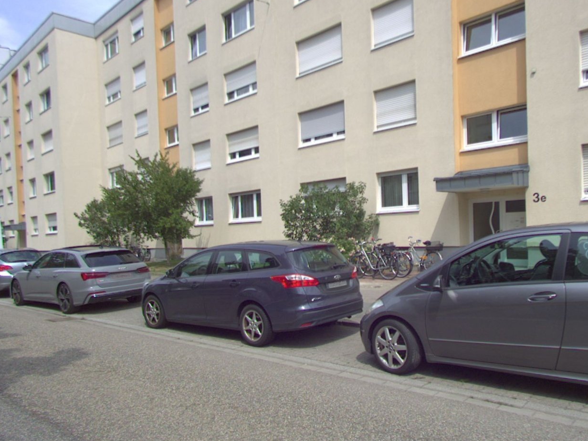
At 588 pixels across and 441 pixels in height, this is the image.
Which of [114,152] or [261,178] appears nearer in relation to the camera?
[261,178]

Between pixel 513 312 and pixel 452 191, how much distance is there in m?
9.64

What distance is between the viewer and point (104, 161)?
33343 millimetres

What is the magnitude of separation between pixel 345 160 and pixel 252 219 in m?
6.10

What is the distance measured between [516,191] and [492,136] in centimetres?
357

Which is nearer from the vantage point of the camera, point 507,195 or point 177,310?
point 177,310

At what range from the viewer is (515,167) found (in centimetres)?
1310

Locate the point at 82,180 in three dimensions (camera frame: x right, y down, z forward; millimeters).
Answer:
(-14169, -2568, 32906)

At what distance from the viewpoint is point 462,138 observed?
47.2 ft

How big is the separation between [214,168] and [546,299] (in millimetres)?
20692

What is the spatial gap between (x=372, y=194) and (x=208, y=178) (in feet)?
33.6

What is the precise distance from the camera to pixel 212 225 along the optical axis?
23781 millimetres

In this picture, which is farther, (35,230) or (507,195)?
(35,230)

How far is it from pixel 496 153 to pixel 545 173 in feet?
5.49

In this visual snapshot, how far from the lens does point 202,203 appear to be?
1003 inches

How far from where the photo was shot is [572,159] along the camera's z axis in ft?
38.7

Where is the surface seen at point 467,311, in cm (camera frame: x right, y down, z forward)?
(169, 86, 453)

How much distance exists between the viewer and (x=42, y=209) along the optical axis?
35.1 meters

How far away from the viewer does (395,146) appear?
1574cm

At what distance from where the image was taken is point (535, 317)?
4.11 metres

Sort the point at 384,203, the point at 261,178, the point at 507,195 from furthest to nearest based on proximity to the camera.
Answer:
the point at 261,178
the point at 384,203
the point at 507,195

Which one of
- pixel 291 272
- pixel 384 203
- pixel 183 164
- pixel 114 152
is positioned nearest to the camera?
pixel 291 272

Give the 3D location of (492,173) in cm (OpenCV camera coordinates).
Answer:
(515, -119, 1216)
